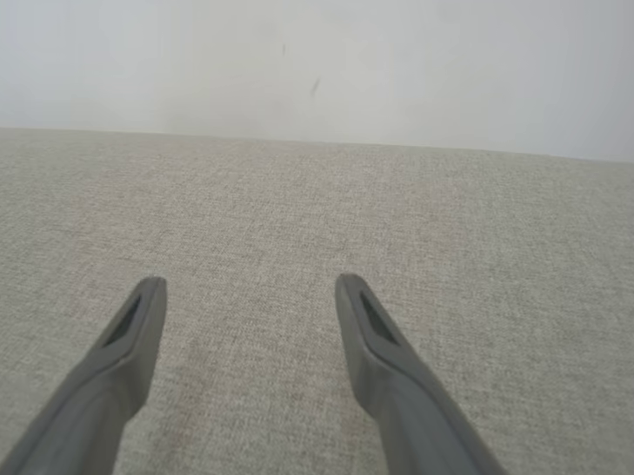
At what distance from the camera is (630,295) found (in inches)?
6.42

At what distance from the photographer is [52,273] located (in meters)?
0.161

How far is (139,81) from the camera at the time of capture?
0.494 meters

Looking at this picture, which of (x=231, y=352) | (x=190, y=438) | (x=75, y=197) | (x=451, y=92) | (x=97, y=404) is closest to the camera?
(x=97, y=404)

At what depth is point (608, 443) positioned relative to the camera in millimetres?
112

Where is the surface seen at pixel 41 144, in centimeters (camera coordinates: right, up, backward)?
(-20.0, 6.9, -29.4)

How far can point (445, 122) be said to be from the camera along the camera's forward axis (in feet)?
1.503

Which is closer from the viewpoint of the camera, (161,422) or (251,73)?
(161,422)

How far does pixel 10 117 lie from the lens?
1.797 ft

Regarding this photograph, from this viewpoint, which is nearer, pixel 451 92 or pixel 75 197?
pixel 75 197

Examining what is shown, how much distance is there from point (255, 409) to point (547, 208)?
0.588 feet

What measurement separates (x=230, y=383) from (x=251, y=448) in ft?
0.072

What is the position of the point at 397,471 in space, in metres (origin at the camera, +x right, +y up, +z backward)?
(0.014, -0.041, -0.073)

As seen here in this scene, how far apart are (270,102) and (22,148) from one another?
10.43 inches

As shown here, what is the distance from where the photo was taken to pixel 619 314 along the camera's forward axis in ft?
0.504

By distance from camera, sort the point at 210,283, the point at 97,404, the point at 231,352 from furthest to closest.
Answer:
1. the point at 210,283
2. the point at 231,352
3. the point at 97,404

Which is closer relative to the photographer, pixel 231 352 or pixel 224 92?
pixel 231 352

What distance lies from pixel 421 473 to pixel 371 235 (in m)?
0.133

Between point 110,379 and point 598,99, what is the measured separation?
481mm

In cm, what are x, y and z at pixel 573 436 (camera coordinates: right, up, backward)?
(6.7, -5.2, -11.3)

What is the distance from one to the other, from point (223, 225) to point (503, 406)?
13.2 cm

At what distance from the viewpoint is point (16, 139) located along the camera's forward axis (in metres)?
0.306

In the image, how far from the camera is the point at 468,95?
44.3 cm
